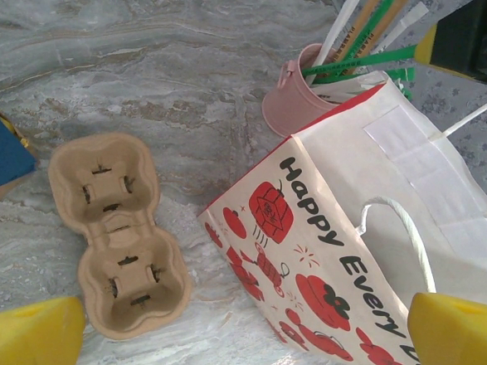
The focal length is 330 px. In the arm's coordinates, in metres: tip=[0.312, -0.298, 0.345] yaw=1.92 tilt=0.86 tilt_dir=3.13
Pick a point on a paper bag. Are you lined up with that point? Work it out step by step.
Paper bag: pixel (318, 240)
Spot straight below the gripper: (142, 307)
Offset right in the picture ≈ 0.096 m
Offset up in the picture ≈ 0.045 m
Picture right, in the arm's axes = (cos(yaw), sin(yaw)) = (cos(1.92), sin(1.92)) = (-0.342, 0.940)
Picture up, in the arm's axes = (-sin(yaw), cos(yaw)) = (-0.940, -0.342)
Move = offset right × picture right + offset up × picture up = 0.096 × (-0.342, 0.940) + 0.045 × (-0.940, -0.342) = (-0.075, 0.075) m
Goal = tip + move = (0.312, -0.298) + (-0.075, 0.075) = (0.237, -0.223) m
Length of the move = √((-0.075)² + 0.075²) = 0.106 m
Lined up (within 0.02 m)? 0.106 ≥ 0.02, so no
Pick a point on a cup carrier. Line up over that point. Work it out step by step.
Cup carrier: pixel (119, 232)
Spot straight below the gripper: (142, 307)
Offset right in the picture ≈ -0.032 m
Offset up in the picture ≈ 0.073 m
Picture right, in the arm's axes = (cos(yaw), sin(yaw)) = (cos(1.92), sin(1.92)) = (-0.342, 0.940)
Picture up, in the arm's axes = (-sin(yaw), cos(yaw)) = (-0.940, -0.342)
Move = offset right × picture right + offset up × picture up = -0.032 × (-0.342, 0.940) + 0.073 × (-0.940, -0.342) = (-0.058, -0.055) m
Goal = tip + move = (0.312, -0.298) + (-0.058, -0.055) = (0.254, -0.353) m
Length of the move = √((-0.058)² + (-0.055)²) = 0.080 m
Lined up already (within 0.02 m)? 0.080 ≥ 0.02, so no
